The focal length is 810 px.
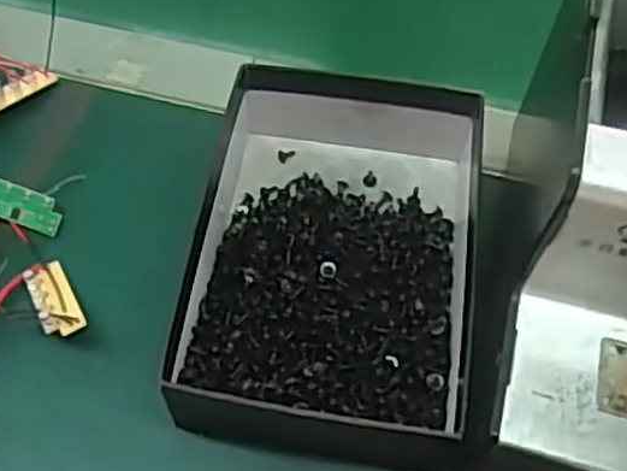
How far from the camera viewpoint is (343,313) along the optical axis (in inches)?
13.86

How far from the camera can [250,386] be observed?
0.32m

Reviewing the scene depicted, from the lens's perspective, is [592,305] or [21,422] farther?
[21,422]

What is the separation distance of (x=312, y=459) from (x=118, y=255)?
0.13m

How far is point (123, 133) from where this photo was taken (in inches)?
16.30

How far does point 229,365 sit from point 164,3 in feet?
2.07

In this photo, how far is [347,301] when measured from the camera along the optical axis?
0.35m

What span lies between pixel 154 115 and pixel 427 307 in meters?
0.17

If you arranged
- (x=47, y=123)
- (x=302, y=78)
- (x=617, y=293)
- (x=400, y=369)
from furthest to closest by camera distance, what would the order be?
1. (x=47, y=123)
2. (x=302, y=78)
3. (x=400, y=369)
4. (x=617, y=293)

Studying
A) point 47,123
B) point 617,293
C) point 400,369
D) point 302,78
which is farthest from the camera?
point 47,123

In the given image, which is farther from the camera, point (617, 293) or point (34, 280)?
point (34, 280)

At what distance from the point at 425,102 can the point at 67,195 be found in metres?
0.18

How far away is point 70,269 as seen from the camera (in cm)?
37.1

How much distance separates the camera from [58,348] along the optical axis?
349mm

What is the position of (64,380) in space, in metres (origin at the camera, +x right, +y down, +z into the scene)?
(-0.107, 0.062, 0.344)

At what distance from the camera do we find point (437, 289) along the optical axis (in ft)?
1.18

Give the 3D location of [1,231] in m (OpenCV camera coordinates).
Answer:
(-0.149, -0.001, 0.375)

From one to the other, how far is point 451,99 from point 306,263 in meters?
0.10

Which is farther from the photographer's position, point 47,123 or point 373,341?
point 47,123

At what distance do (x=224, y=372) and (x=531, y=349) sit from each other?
11.9cm

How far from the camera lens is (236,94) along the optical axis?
0.37 metres

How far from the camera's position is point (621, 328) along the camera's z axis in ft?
0.92

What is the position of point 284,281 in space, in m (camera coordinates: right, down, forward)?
(-0.013, 0.020, 0.360)
